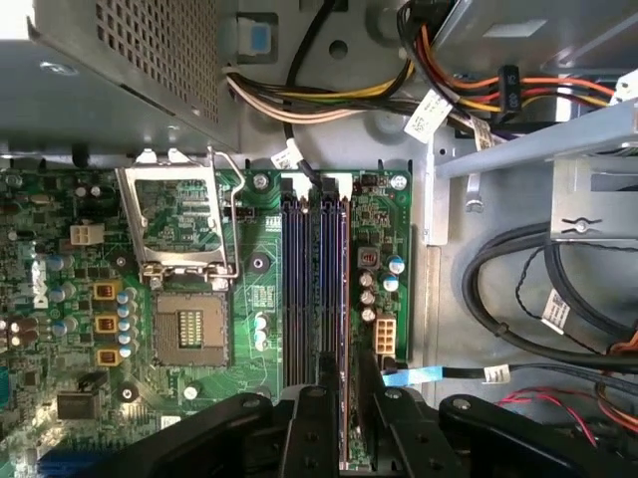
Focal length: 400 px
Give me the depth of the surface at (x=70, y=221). about 21.1 cm
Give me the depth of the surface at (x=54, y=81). about 8.6 cm
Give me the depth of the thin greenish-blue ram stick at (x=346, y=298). about 19.8 cm
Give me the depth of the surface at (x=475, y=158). about 15.2 cm
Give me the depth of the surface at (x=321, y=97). about 20.2 cm
